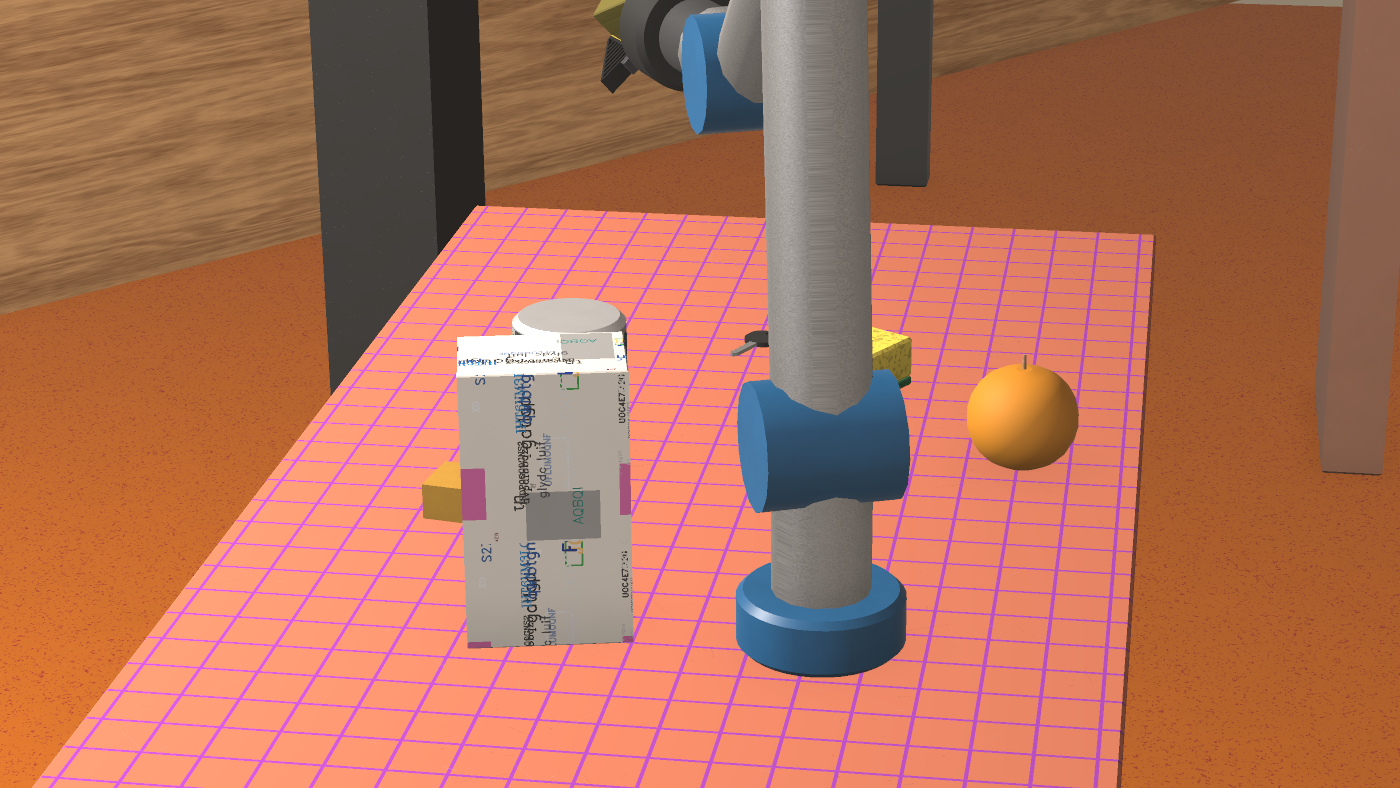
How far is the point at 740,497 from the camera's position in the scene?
75.35 inches

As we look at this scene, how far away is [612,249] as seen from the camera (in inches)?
93.85

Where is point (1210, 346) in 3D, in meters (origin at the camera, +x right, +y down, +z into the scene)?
(0.753, -0.070, 4.372)

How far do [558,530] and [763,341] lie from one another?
51.4 centimetres

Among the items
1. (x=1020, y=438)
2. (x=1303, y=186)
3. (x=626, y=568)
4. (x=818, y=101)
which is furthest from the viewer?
(x=1303, y=186)

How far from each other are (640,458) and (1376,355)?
6.857ft

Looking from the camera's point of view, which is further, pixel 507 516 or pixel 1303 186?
pixel 1303 186

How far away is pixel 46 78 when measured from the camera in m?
4.482

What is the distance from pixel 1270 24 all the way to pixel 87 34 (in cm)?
268.0

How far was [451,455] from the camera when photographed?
78.09 inches

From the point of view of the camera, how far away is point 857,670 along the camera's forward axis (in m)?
1.672

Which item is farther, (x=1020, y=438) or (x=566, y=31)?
(x=566, y=31)

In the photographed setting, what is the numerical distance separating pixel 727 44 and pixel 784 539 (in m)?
0.315

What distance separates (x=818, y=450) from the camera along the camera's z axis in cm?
163.2

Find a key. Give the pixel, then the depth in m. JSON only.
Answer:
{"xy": [752, 342], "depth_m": 2.172}

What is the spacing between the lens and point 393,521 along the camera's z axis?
188.2cm

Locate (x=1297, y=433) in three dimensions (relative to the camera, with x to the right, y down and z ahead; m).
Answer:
(0.817, 0.054, 4.054)

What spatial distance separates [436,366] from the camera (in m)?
2.140
